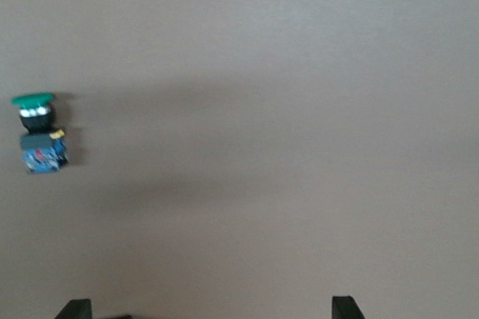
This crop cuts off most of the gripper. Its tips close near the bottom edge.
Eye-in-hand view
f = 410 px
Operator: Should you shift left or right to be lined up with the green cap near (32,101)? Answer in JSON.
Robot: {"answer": "left"}
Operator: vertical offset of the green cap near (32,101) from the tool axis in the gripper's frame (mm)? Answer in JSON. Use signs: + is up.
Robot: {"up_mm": 86}
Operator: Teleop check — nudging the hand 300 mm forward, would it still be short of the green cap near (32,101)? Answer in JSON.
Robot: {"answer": false}
